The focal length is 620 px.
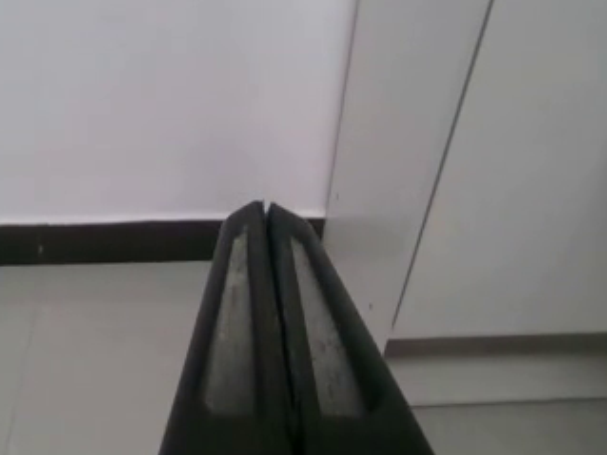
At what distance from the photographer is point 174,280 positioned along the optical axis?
0.736 metres

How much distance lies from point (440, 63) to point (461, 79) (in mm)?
32

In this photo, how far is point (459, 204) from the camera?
0.481 m

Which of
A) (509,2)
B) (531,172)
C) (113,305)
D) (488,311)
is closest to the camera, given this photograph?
(509,2)

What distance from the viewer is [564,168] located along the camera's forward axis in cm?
47.9

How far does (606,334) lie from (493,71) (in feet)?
1.521

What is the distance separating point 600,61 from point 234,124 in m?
0.354

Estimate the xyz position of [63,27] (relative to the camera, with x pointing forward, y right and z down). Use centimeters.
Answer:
(56.4, -22.8, -18.9)

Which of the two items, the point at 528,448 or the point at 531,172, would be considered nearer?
the point at 531,172

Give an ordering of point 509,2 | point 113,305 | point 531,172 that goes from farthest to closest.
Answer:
point 113,305 > point 531,172 > point 509,2

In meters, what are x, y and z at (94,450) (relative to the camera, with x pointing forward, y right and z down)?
(0.576, -0.206, 0.218)

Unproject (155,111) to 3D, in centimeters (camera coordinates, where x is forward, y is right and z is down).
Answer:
(63.6, -15.8, -12.1)

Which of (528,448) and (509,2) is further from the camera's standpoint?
(528,448)

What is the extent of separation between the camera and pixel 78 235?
69.9 cm

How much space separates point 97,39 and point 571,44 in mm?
403

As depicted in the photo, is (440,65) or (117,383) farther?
(117,383)

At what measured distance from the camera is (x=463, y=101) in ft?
1.376

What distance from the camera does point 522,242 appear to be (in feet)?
1.718

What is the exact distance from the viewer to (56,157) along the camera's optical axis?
643mm

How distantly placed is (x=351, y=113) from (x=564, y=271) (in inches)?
9.52

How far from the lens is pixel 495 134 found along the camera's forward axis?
0.443 metres

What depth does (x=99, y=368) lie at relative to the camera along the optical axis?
0.640 meters

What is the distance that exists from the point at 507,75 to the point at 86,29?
1.238 feet
